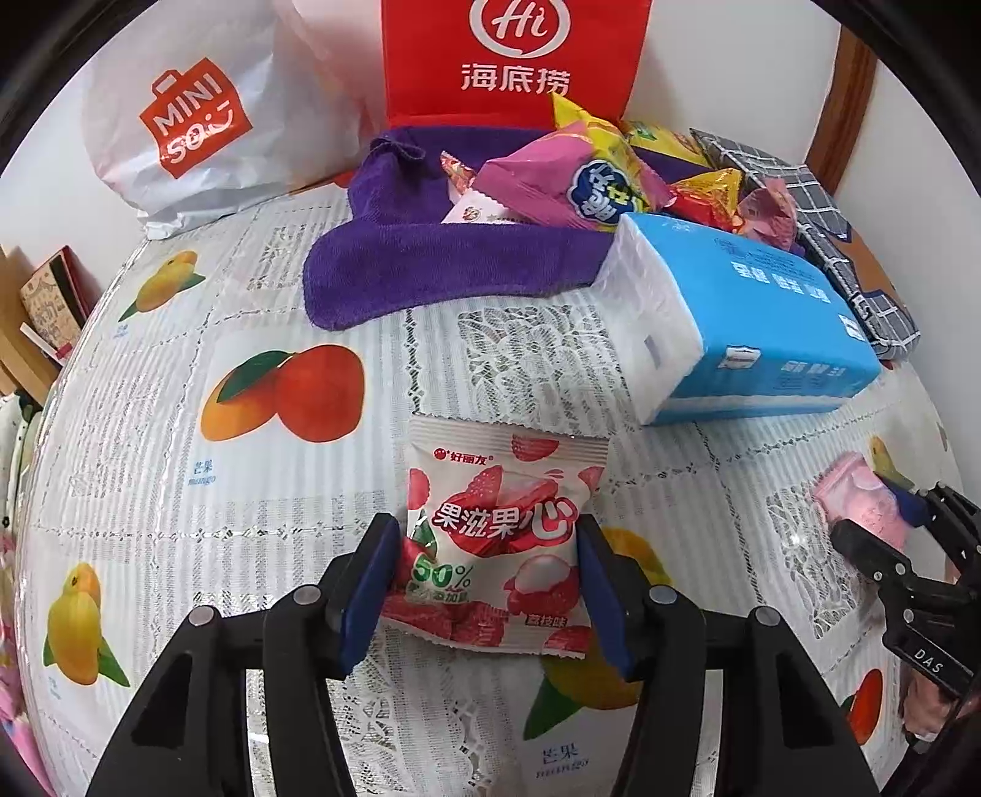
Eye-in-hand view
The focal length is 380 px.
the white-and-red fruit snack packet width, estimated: 4.9 cm
